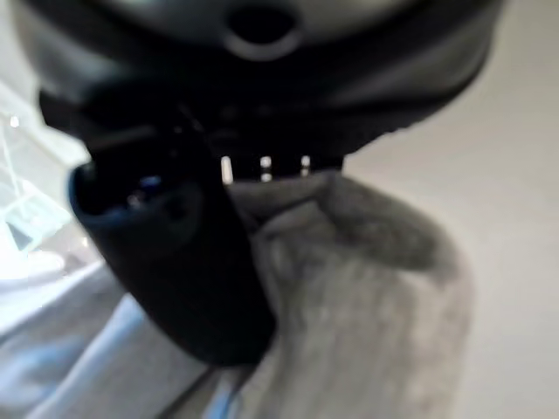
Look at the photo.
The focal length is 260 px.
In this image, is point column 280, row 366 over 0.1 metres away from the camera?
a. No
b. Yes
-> a.
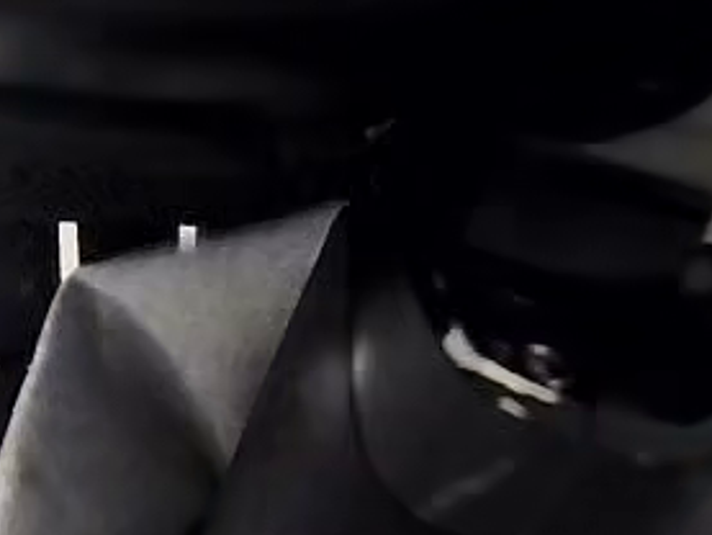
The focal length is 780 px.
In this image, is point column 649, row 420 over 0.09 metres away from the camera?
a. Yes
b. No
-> b.
